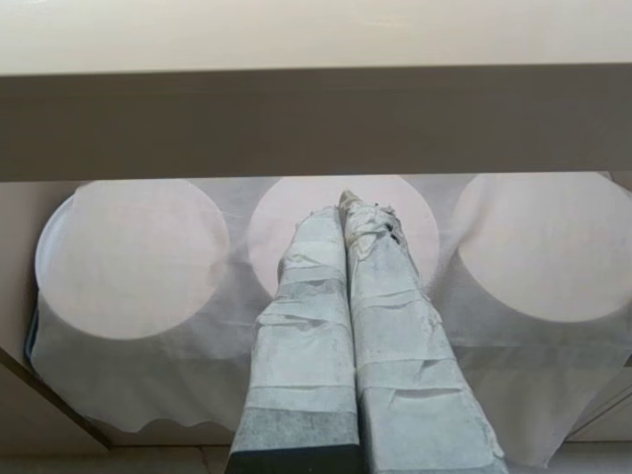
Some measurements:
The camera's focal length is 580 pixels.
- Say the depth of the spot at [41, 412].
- It's 0.788 meters away.
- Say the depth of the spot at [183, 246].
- It's 0.722 meters away.
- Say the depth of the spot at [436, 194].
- It's 0.764 meters away.
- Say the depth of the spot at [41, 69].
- It's 0.291 meters away.
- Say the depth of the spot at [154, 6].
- It's 0.321 meters away.
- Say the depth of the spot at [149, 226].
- It's 0.735 meters away.
